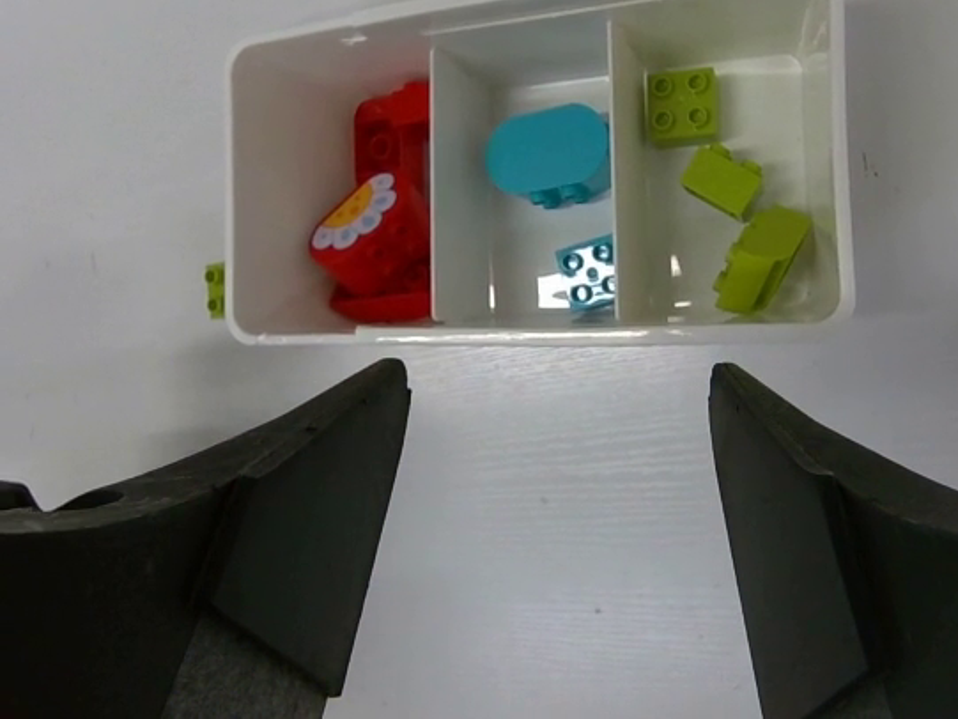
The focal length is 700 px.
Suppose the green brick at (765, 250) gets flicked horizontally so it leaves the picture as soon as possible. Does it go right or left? right
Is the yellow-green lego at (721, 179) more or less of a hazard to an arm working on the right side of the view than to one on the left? more
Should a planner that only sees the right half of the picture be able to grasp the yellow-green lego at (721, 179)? yes
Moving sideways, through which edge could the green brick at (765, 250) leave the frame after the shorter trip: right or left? right
